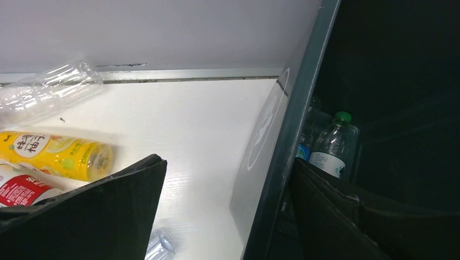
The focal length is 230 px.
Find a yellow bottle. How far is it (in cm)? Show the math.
Pixel: (53, 154)
Edge pixels: (52, 174), (57, 135)
Apparent size = √((57 - 52)² + (174 - 135)²) = 39 px
True size ≈ 6.3 cm
Depth = focal length × true size / apparent size = 230 × 6.3 / 39 = 37.2 cm
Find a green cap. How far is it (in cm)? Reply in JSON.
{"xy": [342, 116], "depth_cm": 46.9}
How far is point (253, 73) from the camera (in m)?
0.511
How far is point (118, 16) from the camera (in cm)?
34.5
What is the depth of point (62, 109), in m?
0.440
